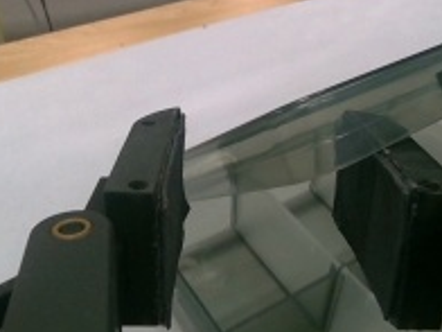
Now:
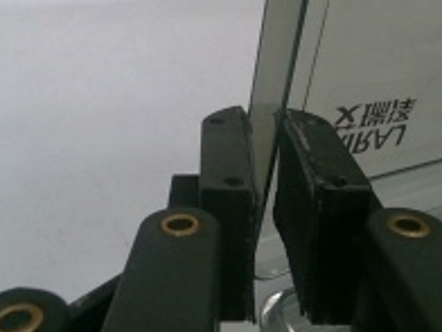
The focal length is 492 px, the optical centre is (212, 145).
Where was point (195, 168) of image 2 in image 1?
[113, 175]
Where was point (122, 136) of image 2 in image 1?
[62, 167]
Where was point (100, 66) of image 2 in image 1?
[43, 129]
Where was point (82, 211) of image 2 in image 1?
[37, 214]
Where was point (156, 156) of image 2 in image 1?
[86, 174]
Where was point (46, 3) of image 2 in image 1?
[2, 99]
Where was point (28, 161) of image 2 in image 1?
out of view
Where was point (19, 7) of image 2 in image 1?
out of view
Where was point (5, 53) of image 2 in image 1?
out of view
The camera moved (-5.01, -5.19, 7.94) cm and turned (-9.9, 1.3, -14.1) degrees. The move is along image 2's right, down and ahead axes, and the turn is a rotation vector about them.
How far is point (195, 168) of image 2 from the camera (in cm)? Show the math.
In image 1: (113, 175)
Lens distortion: small
With the camera's turn undone = (113, 175) rotated by (9.9, -1.3, 14.1) degrees = (107, 64)
Parallax in y = 64 - 168 = -104 px
Pixels from centre = 64 - 145 = -81 px
Depth = (focal length × move down - pixels from centre × move ahead) / parallax = (492 × (-5.19) - (-81) × 7.94) / (-104) = (-2553.48 - (-643.14)) / (-104) = -1910.34 / (-104) = 18.4 cm
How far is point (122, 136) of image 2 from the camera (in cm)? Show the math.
In image 1: (62, 167)
Lens distortion: small
With the camera's turn undone = (62, 167) rotated by (9.9, -1.3, 14.1) degrees = (57, 43)
Parallax in y = 43 - 136 = -93 px
Pixels from centre = 43 - 145 = -102 px
Depth = (focal length × move down - pixels from centre × move ahead) / parallax = (492 × (-5.19) - (-102) × 7.94) / (-93) = (-2553.48 - (-809.88)) / (-93) = -1743.6 / (-93) = 18.7 cm
